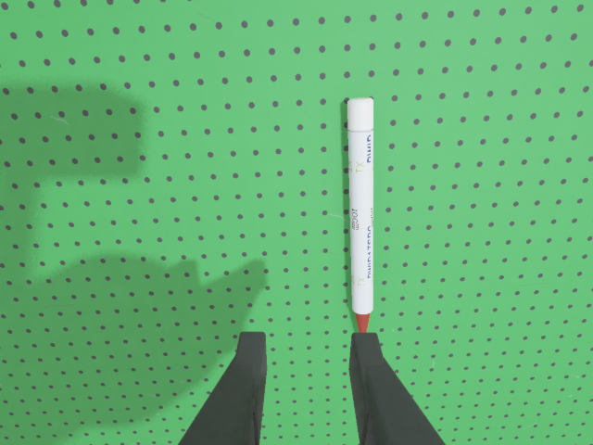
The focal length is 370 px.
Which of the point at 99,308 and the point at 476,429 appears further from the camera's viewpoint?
the point at 476,429

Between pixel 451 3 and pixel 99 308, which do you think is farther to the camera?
pixel 99 308

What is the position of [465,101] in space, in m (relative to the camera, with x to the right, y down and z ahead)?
(0.079, -0.057, 0.172)

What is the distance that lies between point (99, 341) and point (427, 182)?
21.1 centimetres

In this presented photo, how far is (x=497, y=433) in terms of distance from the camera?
0.26 metres

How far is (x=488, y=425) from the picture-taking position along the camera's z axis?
256 mm

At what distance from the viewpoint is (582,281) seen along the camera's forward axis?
212mm

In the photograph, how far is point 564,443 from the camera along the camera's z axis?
264 millimetres

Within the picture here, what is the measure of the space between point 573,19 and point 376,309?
0.548 feet

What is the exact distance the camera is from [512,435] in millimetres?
260

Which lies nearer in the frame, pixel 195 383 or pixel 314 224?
pixel 314 224

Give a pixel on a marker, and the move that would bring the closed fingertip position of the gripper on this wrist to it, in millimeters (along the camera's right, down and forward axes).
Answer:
(361, 206), offset (28, -47, 66)

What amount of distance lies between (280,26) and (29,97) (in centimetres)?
11.9

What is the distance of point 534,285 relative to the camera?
212 millimetres

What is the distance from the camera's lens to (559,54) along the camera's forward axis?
165 millimetres

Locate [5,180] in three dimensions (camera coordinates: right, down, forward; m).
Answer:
(-0.146, -0.021, 0.184)

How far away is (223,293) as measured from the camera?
0.693 ft

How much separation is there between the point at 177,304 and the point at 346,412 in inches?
5.32
